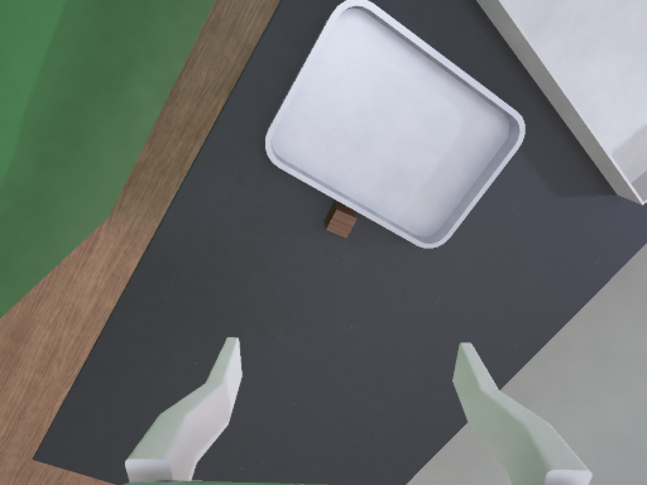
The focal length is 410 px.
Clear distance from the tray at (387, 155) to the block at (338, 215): 0.3 inches
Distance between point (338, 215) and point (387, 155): 3.7 inches
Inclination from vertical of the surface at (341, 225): 90 degrees
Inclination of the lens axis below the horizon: 65 degrees
